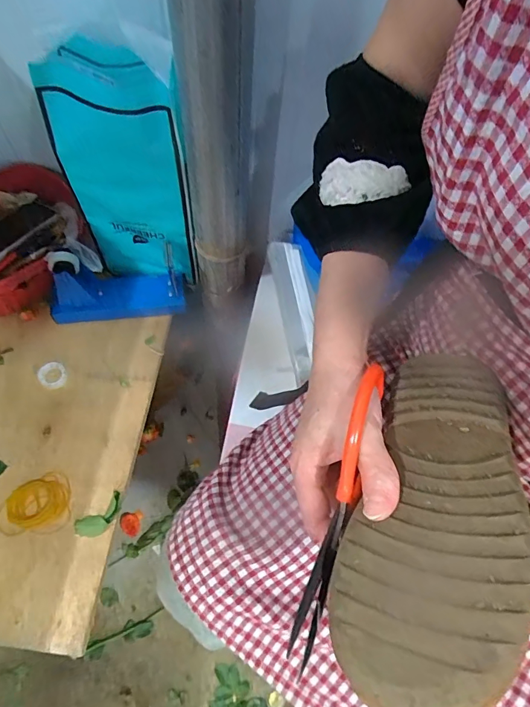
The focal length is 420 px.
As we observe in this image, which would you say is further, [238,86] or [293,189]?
[293,189]

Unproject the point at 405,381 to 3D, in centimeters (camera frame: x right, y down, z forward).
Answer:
(10.8, 2.1, 31.8)

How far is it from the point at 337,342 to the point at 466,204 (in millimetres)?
114

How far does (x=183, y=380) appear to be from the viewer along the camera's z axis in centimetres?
88.4

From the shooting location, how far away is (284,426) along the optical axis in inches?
16.90

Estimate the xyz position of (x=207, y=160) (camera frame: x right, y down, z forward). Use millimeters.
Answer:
(-65, -220, 473)

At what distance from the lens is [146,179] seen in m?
0.507

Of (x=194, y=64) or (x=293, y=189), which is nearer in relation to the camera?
(x=194, y=64)

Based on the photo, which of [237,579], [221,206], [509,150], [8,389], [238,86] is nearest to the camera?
[509,150]

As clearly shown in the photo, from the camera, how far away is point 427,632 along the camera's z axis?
197 millimetres

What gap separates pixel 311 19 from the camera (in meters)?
0.424

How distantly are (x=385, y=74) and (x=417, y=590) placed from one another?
0.320 m

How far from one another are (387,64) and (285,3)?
0.173 metres

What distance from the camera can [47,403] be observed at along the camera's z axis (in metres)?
0.603

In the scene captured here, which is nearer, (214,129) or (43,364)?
(214,129)

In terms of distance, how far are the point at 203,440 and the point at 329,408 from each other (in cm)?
71.2

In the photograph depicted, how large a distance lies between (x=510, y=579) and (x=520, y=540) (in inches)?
0.81

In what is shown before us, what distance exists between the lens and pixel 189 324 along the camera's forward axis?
778 millimetres

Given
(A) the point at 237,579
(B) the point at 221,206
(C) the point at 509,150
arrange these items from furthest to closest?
(B) the point at 221,206 → (A) the point at 237,579 → (C) the point at 509,150

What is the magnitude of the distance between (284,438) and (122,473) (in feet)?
0.898

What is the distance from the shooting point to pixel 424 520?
23.1cm

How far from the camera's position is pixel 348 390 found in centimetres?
27.1

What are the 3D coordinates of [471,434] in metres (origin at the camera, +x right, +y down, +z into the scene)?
(0.134, 0.053, 0.269)
